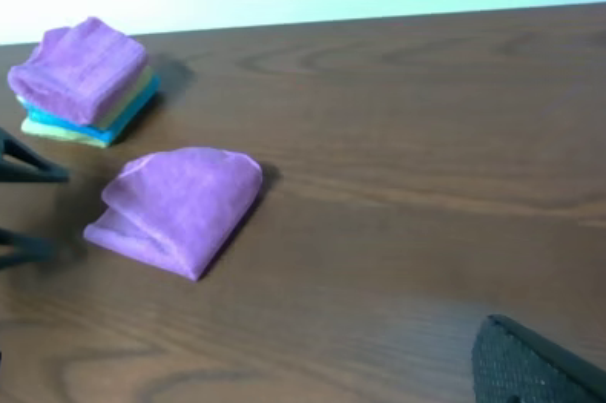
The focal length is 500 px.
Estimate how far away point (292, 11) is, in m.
0.763
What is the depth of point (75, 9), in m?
0.935
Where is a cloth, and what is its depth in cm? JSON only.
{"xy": [178, 198], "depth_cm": 49.4}
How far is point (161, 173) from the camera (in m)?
0.523
